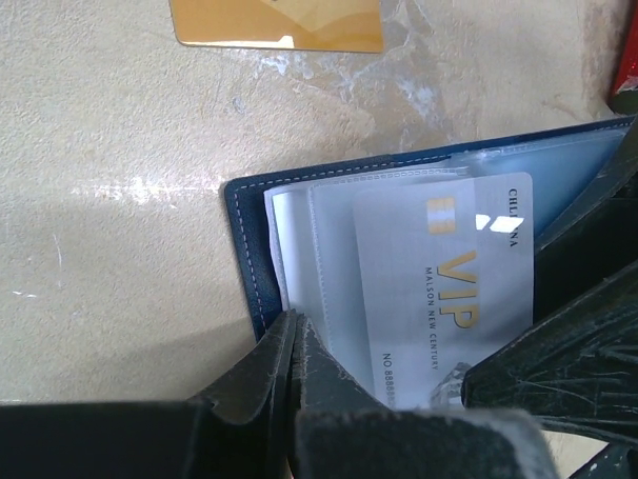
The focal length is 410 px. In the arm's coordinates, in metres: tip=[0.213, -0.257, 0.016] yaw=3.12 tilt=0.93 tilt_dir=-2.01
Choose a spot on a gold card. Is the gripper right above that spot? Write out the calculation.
Gold card: pixel (326, 25)
Going straight down, the gripper lands at: (287, 320)
Error right in the picture ≈ 0.015 m
Error up in the picture ≈ 0.113 m
Picture right, in the arm's axes = (cos(yaw), sin(yaw)) = (cos(3.12), sin(3.12)) = (-1.000, 0.022)
Picture up, in the arm's axes = (-sin(yaw), cos(yaw)) = (-0.022, -1.000)
Move = error right × picture right + error up × picture up = 0.015 × (-1.000, 0.022) + 0.113 × (-0.022, -1.000) = (-0.017, -0.113) m
Goal = tip + move = (0.213, -0.257) + (-0.017, -0.113) = (0.196, -0.370) m
Length of the move = √((-0.017)² + (-0.113)²) = 0.114 m
Lined up (within 0.02 m)? 0.114 ≥ 0.02, so no
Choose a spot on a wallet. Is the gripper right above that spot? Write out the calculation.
Wallet: pixel (577, 163)
Going straight down, the gripper lands at: (287, 320)
Error right in the picture ≈ 0.076 m
Error up in the picture ≈ 0.056 m
Picture right, in the arm's axes = (cos(yaw), sin(yaw)) = (cos(3.12), sin(3.12)) = (-1.000, 0.022)
Picture up, in the arm's axes = (-sin(yaw), cos(yaw)) = (-0.022, -1.000)
Move = error right × picture right + error up × picture up = 0.076 × (-1.000, 0.022) + 0.056 × (-0.022, -1.000) = (-0.077, -0.054) m
Goal = tip + move = (0.213, -0.257) + (-0.077, -0.054) = (0.136, -0.311) m
Length of the move = √((-0.077)² + (-0.054)²) = 0.094 m
Lined up (within 0.02 m)? 0.094 ≥ 0.02, so no
